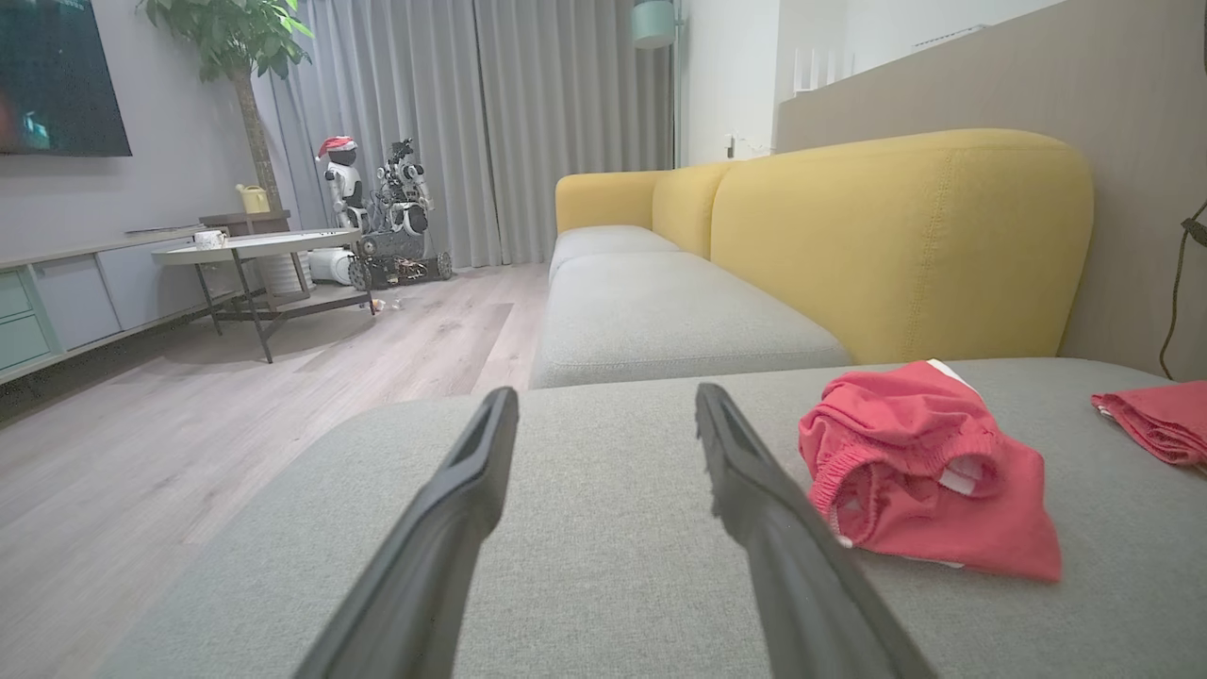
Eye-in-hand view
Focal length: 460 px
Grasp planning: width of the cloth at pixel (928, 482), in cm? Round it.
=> 16 cm
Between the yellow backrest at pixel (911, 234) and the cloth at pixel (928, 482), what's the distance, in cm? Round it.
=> 57 cm
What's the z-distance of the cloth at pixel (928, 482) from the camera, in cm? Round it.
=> 30 cm
